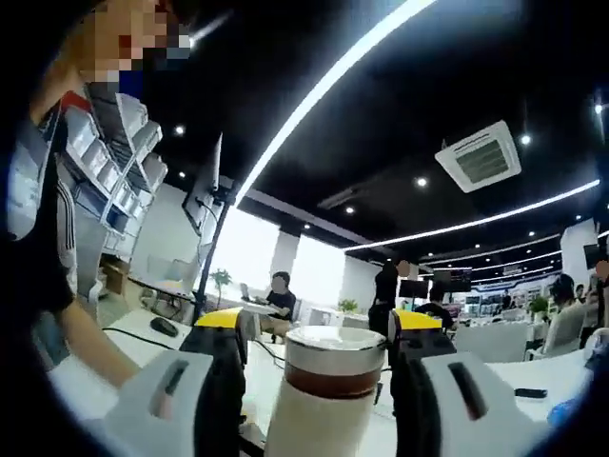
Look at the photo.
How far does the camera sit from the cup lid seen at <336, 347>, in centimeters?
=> 8.2
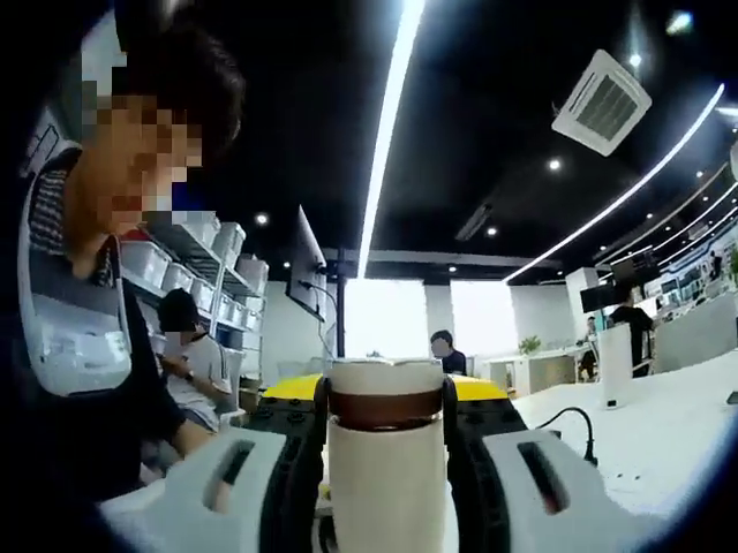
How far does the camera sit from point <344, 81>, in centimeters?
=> 156.1
